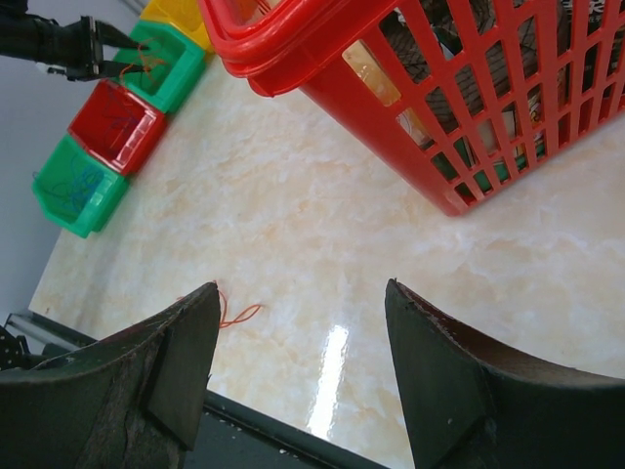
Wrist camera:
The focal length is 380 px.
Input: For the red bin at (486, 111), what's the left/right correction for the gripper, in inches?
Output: Right 3.8 inches
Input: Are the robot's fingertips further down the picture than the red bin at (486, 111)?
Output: Yes
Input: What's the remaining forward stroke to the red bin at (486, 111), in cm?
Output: 10.0 centimetres
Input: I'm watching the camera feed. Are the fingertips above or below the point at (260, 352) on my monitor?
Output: Above
